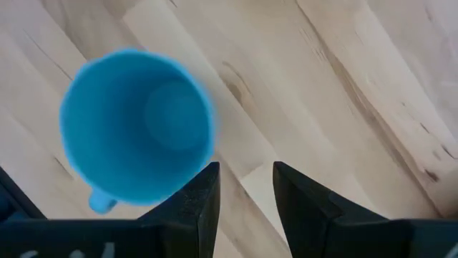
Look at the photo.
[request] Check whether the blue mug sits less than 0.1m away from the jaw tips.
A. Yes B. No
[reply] B
